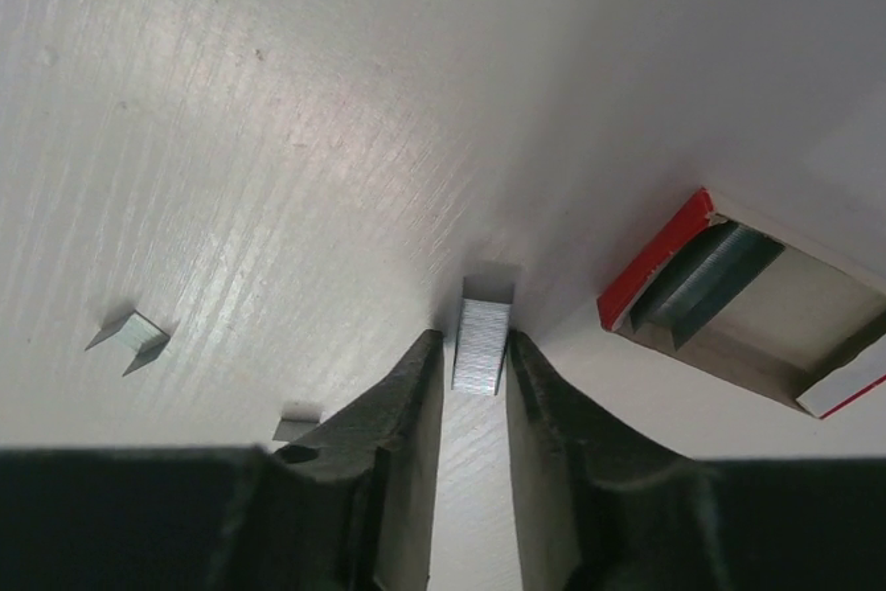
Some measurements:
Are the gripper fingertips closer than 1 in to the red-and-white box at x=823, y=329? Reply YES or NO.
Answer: NO
